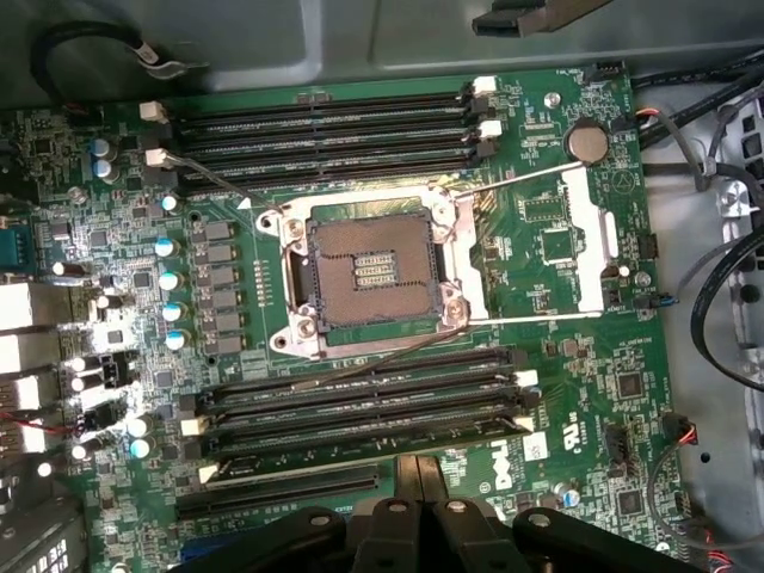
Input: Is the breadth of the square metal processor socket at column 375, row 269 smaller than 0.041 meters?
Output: No.
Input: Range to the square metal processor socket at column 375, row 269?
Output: 22.5 centimeters.
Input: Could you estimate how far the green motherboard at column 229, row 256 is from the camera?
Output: 21.3 centimeters.
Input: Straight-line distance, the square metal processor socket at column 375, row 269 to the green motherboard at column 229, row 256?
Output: 6.7 centimeters.
